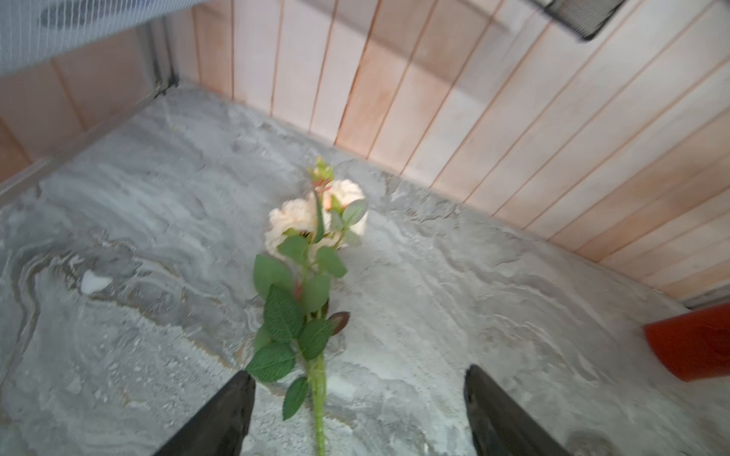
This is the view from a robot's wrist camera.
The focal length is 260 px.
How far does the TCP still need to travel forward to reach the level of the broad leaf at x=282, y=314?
12.6cm
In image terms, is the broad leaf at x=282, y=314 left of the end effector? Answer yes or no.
yes
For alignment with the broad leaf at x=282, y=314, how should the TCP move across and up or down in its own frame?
6.9cm left and 8.4cm down
